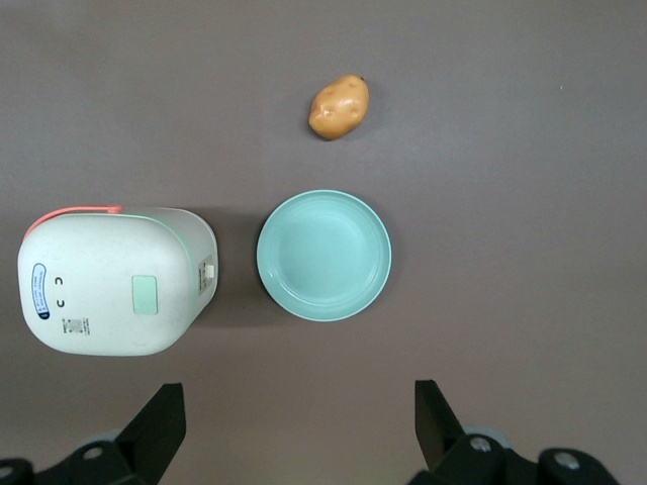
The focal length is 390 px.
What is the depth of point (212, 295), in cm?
57.2
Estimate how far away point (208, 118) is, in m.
0.57
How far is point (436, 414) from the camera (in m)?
0.11
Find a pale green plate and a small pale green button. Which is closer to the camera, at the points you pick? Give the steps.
Pale green plate: at (325, 247), depth ≈ 59.5 cm
Small pale green button: at (145, 285), depth ≈ 42.1 cm
Comparison: 42.1 < 59.5
Closer: small pale green button
